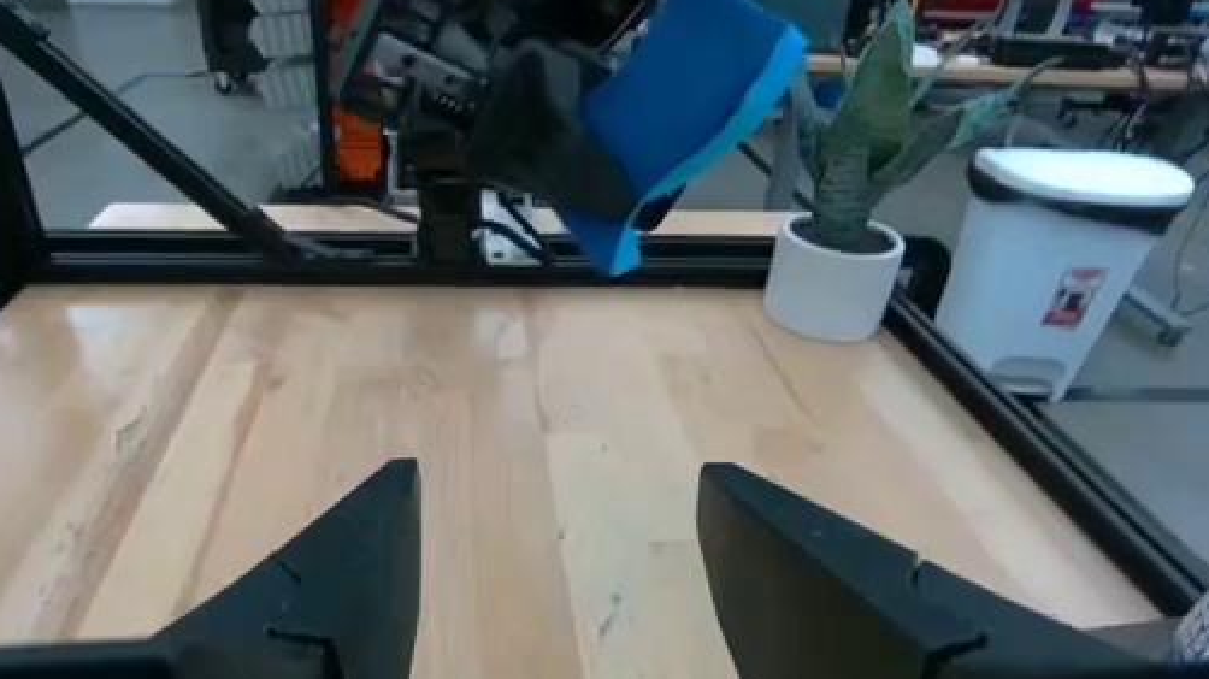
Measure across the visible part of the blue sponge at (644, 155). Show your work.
True span ≈ 10.0 cm
Edges: (583, 248), (747, 1)
Apparent span = √((747 − 583)² + (248 − 1)²) = 296 px
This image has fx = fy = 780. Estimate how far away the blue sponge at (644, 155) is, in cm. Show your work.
Depth = focal length × true span ÷ apparent span = 780 × 10.0 ÷ 296 = 26.4 cm
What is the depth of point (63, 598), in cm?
37.9
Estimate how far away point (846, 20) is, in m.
2.109
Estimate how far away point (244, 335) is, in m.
0.602
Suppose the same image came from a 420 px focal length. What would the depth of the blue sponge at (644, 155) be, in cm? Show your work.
Depth = focal length × true span ÷ apparent span = 420 × 10.0 ÷ 296 = 14.2 cm
